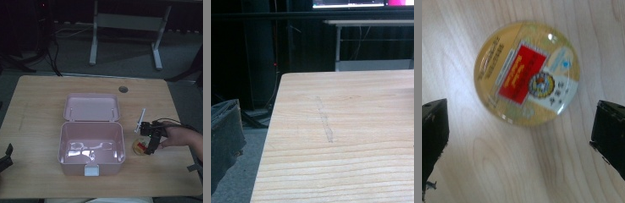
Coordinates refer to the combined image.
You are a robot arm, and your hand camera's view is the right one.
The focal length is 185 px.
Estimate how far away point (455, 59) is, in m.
0.143
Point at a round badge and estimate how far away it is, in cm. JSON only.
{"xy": [527, 73], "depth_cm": 11.9}
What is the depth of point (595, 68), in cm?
14.0
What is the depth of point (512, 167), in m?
0.170
